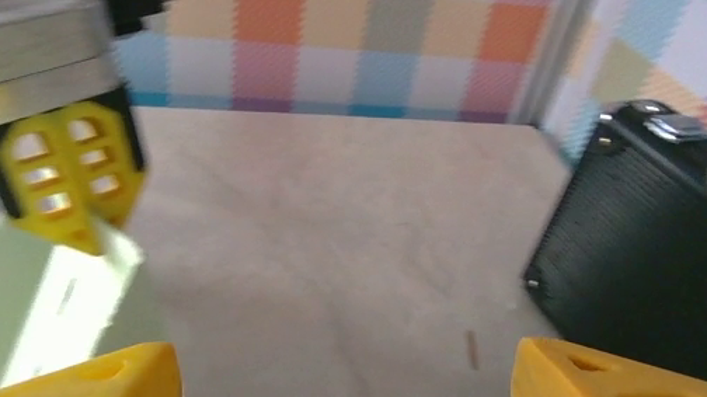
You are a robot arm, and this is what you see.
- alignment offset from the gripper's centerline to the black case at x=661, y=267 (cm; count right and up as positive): [+22.0, -15.8]
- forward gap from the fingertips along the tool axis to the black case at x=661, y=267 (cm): 24.0
